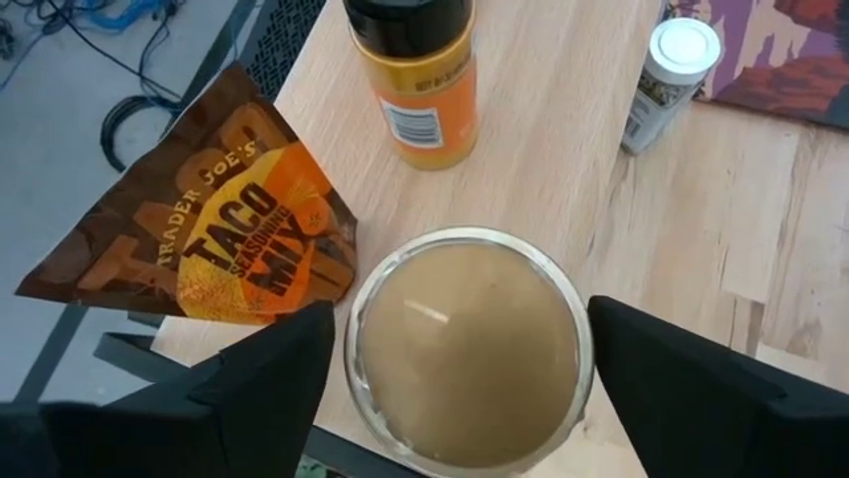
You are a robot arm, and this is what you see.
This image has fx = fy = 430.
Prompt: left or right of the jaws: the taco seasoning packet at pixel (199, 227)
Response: Left.

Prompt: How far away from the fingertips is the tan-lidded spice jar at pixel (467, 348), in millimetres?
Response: About 15 mm.

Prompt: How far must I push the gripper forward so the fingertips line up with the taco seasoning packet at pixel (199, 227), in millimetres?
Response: About 37 mm.

